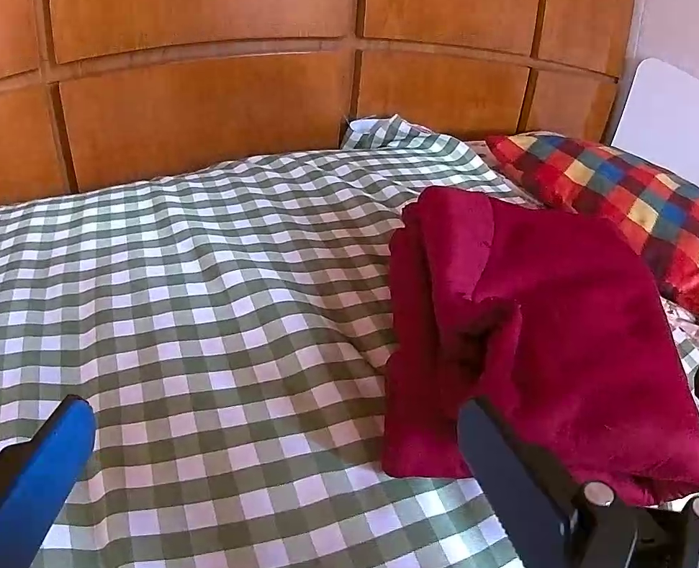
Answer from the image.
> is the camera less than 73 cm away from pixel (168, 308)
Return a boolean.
True
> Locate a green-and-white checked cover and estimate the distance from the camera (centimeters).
(129, 342), 27 cm
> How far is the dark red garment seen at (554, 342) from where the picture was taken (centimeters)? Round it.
25
